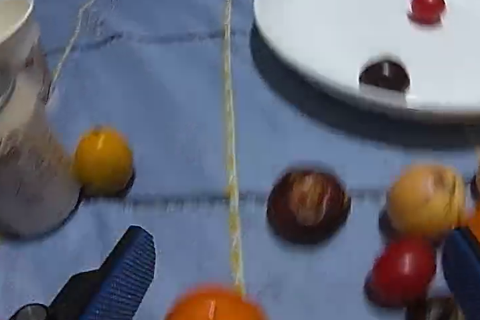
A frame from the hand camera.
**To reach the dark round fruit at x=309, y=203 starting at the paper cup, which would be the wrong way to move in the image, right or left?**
left

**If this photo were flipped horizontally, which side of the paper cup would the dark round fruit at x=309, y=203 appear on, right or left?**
left

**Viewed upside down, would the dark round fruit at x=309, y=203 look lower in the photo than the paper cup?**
no

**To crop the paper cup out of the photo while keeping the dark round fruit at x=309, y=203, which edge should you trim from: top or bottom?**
top

